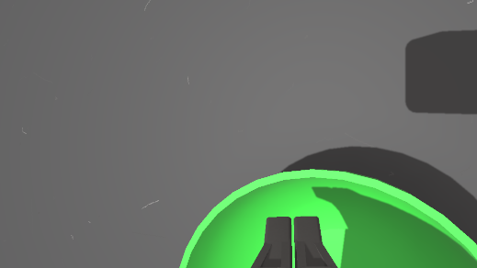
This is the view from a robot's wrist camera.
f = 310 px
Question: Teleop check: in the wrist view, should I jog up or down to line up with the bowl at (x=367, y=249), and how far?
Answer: 1.7 in down

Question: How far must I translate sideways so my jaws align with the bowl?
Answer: 1.6 in to the right

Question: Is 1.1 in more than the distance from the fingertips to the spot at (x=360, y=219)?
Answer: No

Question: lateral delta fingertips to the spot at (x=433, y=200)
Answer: 2.8 in to the right

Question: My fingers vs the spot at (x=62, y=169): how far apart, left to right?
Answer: 6.9 in to the left

